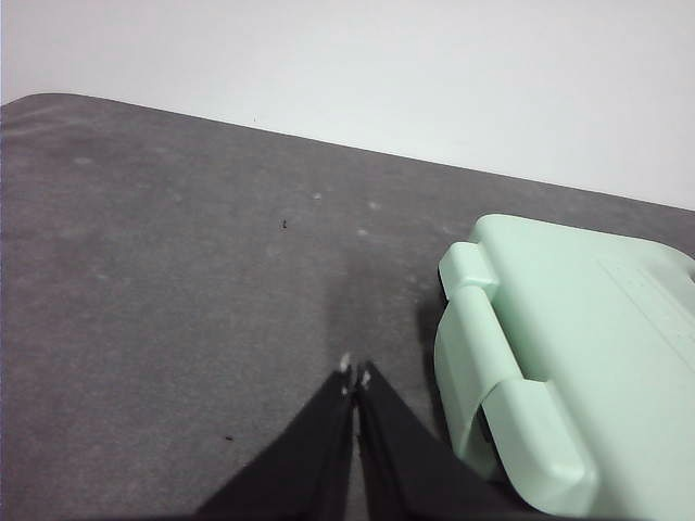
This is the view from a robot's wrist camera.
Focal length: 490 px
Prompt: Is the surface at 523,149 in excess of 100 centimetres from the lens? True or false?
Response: False.

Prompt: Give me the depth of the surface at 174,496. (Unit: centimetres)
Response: About 22.3 centimetres.

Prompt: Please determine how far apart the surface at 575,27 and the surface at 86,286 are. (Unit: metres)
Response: Around 0.637 metres.

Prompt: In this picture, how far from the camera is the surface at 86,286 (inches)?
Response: It's roughly 13.0 inches from the lens.

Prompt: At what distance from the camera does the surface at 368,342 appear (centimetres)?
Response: Close to 34.1 centimetres.

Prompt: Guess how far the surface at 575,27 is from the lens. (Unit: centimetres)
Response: Somewhere near 63.6 centimetres.

